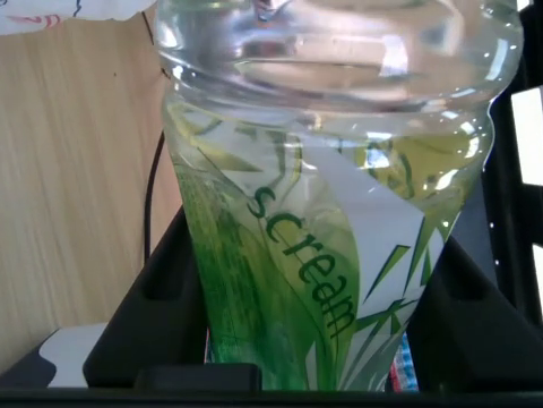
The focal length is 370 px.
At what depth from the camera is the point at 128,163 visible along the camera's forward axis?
299 mm

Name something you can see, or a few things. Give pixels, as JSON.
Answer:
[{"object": "bottle", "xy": [327, 215]}]

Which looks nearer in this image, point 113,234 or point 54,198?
point 54,198

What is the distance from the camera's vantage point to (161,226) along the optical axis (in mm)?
339

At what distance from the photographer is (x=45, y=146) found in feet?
0.68

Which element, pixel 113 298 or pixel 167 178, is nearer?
pixel 113 298

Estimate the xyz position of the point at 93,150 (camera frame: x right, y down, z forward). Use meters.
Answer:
(-0.122, -0.037, 0.254)

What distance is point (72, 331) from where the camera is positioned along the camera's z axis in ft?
0.60

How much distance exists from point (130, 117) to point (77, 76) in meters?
0.07

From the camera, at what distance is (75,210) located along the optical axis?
0.728 feet

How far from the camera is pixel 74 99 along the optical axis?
0.24 metres

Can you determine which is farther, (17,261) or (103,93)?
(103,93)

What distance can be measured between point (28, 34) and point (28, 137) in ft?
0.22

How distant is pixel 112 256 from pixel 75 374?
0.12 meters

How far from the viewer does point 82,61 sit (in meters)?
0.26

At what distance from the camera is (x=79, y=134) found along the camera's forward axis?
0.24 m

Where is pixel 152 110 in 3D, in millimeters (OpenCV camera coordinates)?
(-118, -93, 369)

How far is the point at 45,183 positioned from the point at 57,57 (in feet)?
0.30
